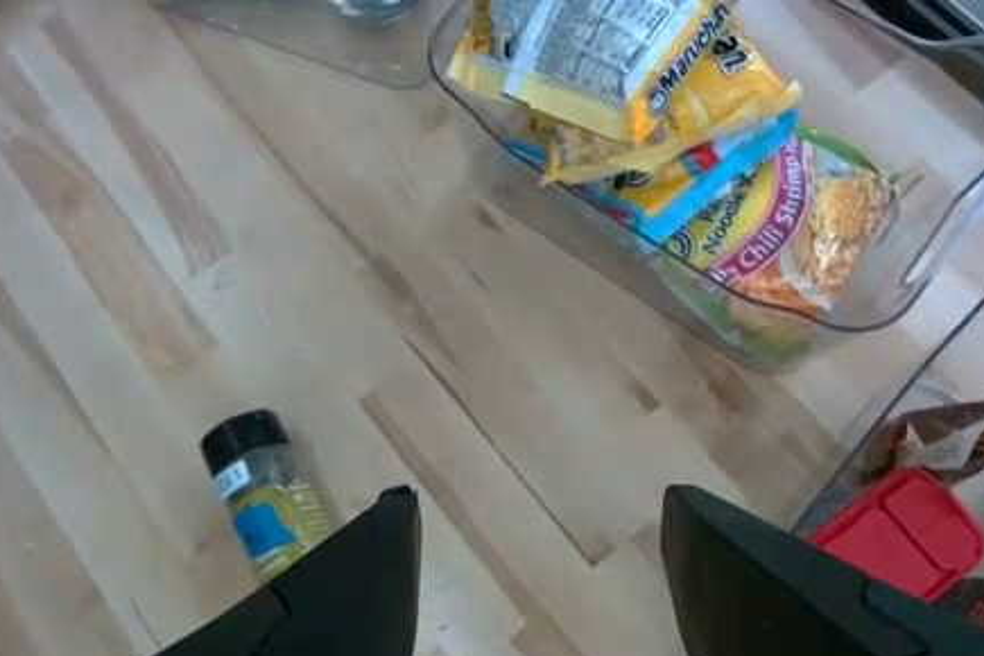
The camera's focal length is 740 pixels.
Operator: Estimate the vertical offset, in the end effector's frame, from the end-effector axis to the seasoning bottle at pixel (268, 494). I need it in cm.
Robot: Down 12 cm.
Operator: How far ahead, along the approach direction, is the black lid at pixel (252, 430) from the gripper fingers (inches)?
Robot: 10 in.
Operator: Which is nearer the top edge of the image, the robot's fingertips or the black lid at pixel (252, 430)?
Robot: The black lid at pixel (252, 430).
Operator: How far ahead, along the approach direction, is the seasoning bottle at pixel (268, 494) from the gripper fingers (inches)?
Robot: 9 in.
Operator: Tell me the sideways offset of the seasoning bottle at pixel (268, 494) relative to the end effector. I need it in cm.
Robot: Left 12 cm.
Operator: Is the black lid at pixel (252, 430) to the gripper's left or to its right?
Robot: Left.
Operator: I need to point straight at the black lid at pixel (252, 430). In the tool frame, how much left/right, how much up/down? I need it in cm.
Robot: Left 13 cm and down 9 cm.
